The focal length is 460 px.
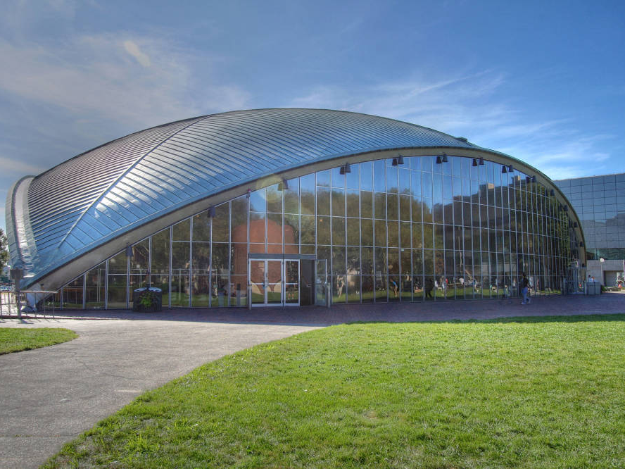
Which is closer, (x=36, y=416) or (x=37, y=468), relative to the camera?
(x=37, y=468)

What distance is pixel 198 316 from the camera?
1818 centimetres

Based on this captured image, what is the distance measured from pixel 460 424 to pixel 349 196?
21.8 m

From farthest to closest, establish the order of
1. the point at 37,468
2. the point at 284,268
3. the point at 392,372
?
1. the point at 284,268
2. the point at 392,372
3. the point at 37,468

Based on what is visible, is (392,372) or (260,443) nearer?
(260,443)

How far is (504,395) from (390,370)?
6.17 feet

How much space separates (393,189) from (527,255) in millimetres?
15871

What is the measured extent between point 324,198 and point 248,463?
21719mm

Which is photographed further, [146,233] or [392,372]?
[146,233]

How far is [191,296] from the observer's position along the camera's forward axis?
22009mm

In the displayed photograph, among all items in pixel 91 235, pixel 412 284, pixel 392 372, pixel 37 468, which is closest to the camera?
pixel 37 468

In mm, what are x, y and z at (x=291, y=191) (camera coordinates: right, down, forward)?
(-1139, -2308, 24433)

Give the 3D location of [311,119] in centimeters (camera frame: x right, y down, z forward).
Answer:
(-7, -785, 3127)

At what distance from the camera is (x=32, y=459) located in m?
4.23

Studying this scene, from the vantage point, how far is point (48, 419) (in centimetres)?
529

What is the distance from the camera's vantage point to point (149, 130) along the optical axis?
112ft

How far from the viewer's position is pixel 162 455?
14.0 ft

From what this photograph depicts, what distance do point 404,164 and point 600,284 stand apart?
81.0 ft

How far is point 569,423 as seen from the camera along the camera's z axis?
484cm

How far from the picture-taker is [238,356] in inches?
342

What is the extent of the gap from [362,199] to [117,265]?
13.5 meters

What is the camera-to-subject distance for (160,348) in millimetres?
9836

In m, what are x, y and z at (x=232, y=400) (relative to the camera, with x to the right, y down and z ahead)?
(-1.01, 2.09, 5.79)
